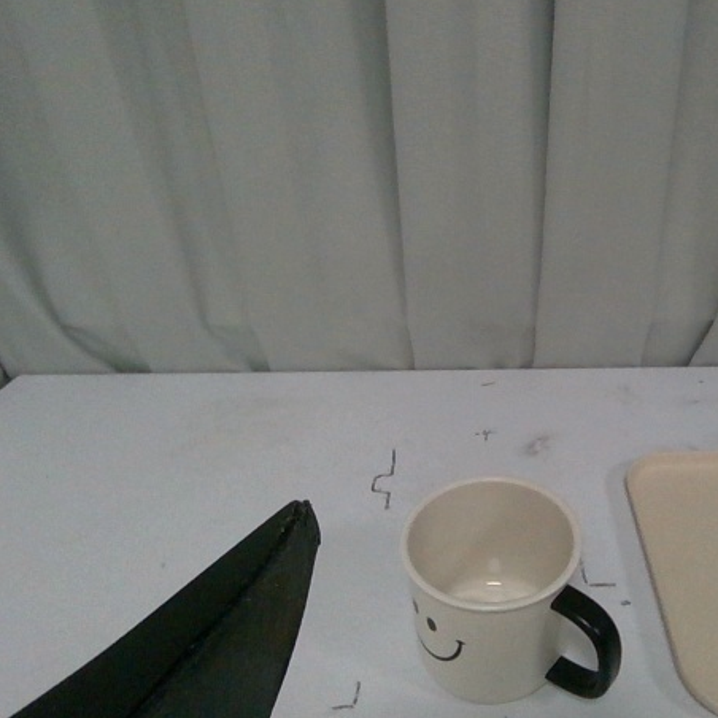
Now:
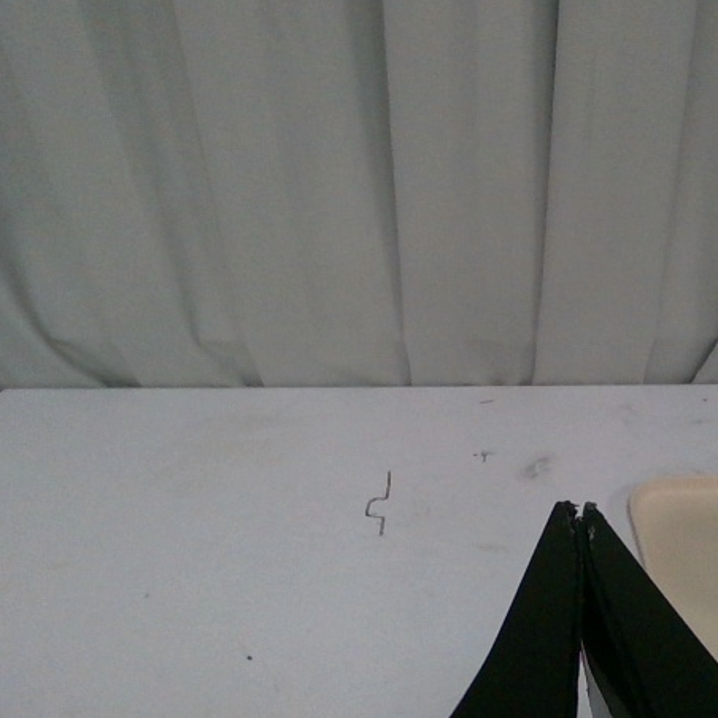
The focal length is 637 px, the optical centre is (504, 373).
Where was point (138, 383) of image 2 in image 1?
[149, 368]
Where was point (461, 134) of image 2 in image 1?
[462, 121]
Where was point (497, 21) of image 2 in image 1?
[496, 11]
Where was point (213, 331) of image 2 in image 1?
[222, 316]
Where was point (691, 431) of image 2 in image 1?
[687, 410]
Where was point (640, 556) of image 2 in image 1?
[637, 527]
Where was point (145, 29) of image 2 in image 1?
[156, 21]
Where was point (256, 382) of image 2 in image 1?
[264, 366]
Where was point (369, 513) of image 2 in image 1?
[375, 489]
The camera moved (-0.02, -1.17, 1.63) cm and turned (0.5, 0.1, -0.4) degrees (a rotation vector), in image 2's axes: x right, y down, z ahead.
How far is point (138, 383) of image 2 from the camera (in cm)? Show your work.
Same point in image 1: (149, 368)
Lens distortion: small
With the camera's turn undone = (149, 368) rotated by (-0.5, -0.1, 0.4) degrees = (148, 371)
Disparity in y = 371 − 383 = -12 px
Pixels from centre = 371 − 373 = -2 px
Depth = (focal length × move down − pixels from centre × move ahead) ÷ disparity = (637 × (-1.17) − (-2) × 1.63) ÷ (-12) = (-745.29 − (-3.26)) ÷ (-12) = -742.03 ÷ (-12) = 61.8 cm
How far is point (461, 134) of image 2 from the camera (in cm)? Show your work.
Same point in image 1: (462, 121)
Lens distortion: small
With the camera's turn undone = (462, 121) rotated by (-0.5, -0.1, 0.4) degrees = (463, 127)
Disparity in y = 127 − 134 = -7 px, too small to triangulate
Estimated depth ≈ 45.9 cm
